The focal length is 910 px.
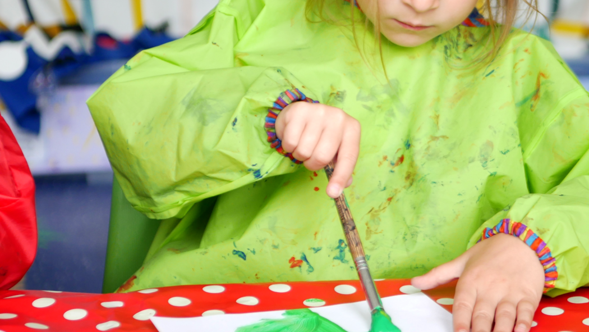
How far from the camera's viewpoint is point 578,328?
695 millimetres

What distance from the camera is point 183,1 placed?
8.67ft

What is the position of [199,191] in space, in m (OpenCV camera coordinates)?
(-0.09, 0.02, 0.85)

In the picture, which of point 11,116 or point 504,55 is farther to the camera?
point 11,116

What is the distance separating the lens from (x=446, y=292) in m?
0.76

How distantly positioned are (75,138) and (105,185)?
0.52 ft

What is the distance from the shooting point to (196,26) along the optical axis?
1021mm

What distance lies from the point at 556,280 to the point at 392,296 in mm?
135

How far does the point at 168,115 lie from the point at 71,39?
1811mm

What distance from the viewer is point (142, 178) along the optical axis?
88 centimetres

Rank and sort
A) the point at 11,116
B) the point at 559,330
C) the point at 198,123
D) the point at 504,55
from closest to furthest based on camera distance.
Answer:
the point at 559,330 < the point at 198,123 < the point at 504,55 < the point at 11,116

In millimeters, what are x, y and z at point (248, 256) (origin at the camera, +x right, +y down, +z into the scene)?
(-47, 93, 941)

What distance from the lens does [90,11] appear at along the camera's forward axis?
262 centimetres

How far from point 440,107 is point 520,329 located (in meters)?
0.38

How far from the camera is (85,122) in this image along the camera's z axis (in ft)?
8.25

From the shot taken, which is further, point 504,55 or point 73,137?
point 73,137

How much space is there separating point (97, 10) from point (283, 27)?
5.60 feet

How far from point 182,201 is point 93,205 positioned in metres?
1.64

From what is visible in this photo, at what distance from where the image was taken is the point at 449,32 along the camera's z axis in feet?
3.40

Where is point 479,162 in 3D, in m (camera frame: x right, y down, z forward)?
(0.20, 0.00, 0.95)

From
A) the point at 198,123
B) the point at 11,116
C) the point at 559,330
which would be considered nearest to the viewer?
the point at 559,330

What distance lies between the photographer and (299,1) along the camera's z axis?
104cm
